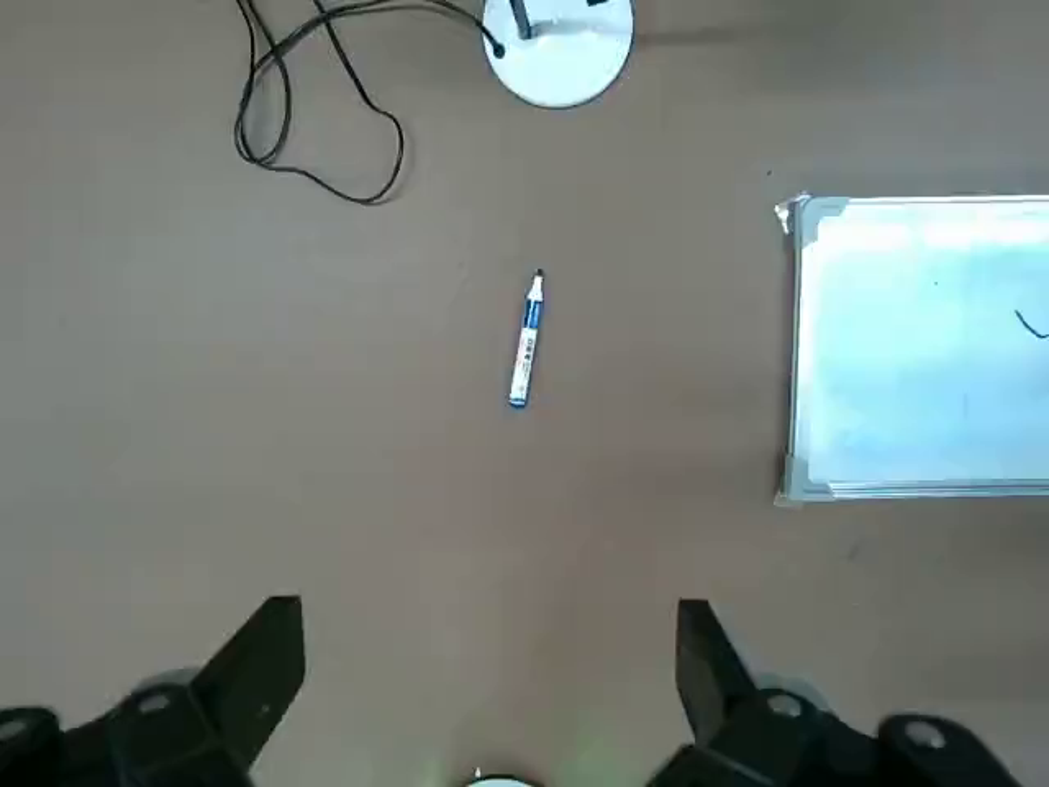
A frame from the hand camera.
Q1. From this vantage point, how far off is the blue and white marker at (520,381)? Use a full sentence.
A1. The range from the camera to the blue and white marker at (520,381) is 62.7 cm.

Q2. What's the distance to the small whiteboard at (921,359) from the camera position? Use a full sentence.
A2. The range from the camera to the small whiteboard at (921,359) is 61.9 cm.

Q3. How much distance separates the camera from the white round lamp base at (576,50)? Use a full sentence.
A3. Seen from the camera, the white round lamp base at (576,50) lies at a depth of 58.2 cm.

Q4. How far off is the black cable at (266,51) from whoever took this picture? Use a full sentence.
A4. Relative to the camera, the black cable at (266,51) sits at a depth of 59.9 cm.

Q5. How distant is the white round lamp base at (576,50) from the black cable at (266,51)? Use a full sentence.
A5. Measured point to point, the black cable at (266,51) and the white round lamp base at (576,50) are 29.4 cm apart.

